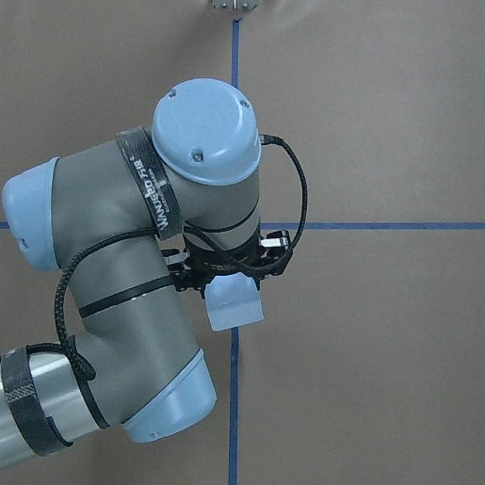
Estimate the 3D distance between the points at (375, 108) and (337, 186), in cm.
14.7
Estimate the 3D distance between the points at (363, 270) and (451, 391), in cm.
19.2
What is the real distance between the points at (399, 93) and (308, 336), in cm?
40.7
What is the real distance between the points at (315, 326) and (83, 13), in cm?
61.8
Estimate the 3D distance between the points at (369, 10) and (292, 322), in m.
0.53
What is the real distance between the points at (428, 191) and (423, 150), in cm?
6.5
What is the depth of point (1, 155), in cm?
93.4
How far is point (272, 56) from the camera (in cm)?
100.3
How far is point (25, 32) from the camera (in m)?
1.01
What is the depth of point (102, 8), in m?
1.03
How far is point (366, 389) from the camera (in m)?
0.82
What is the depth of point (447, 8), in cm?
103.7
